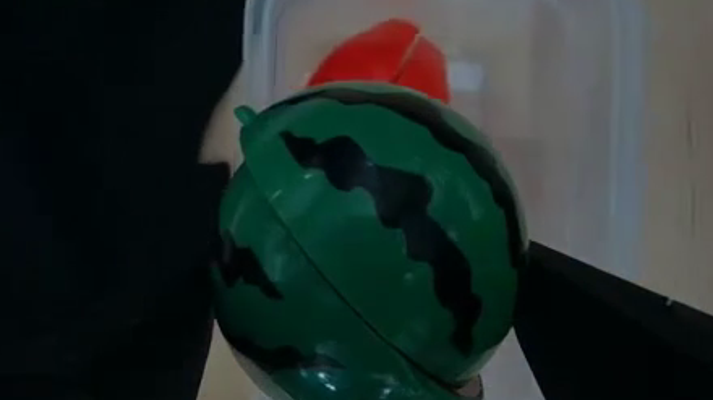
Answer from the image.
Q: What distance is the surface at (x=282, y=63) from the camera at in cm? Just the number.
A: 23.4
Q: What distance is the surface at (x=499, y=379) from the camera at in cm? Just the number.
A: 27.2
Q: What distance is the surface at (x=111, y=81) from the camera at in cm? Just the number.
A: 22.4
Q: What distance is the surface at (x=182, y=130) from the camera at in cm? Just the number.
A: 23.1
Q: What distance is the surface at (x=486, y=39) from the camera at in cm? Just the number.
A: 24.5
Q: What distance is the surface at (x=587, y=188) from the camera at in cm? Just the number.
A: 26.2
